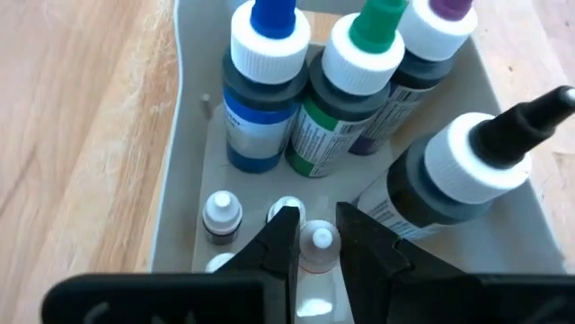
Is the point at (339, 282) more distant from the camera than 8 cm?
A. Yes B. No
A.
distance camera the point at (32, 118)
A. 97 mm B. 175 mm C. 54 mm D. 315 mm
B.
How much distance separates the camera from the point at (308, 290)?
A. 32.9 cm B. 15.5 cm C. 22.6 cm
B.
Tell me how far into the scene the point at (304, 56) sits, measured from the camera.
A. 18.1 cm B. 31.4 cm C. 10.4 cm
C.
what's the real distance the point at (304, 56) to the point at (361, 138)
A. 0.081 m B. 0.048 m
A.
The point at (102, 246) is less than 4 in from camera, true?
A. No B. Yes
A.
